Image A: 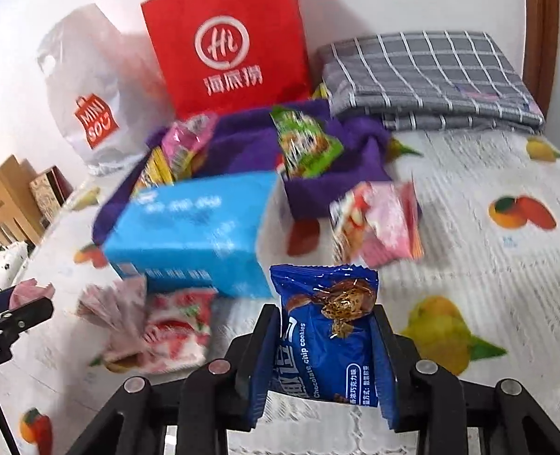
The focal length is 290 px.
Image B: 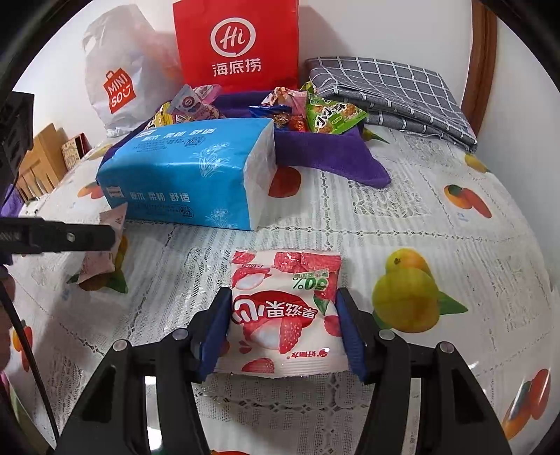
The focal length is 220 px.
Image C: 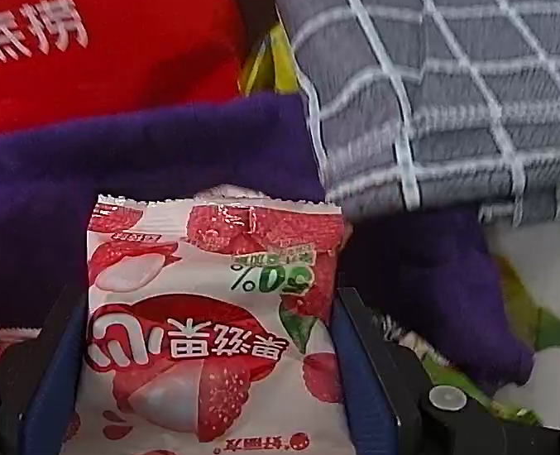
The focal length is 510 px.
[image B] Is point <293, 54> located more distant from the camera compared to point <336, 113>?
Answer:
yes
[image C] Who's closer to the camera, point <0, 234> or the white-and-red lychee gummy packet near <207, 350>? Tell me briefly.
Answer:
The white-and-red lychee gummy packet near <207, 350> is closer.
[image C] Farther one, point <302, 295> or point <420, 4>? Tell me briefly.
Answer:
Point <420, 4> lies farther out.
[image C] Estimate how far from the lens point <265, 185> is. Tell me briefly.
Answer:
Estimated at 23.2cm.
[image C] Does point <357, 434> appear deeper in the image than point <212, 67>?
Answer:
no
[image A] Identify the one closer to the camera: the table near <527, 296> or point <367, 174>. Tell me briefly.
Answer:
Pretty sure it's the table near <527, 296>.
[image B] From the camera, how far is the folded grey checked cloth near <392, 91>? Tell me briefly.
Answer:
About 29.8cm from the camera.
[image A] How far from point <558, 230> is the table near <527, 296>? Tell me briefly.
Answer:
About 9.9cm, straight-line.
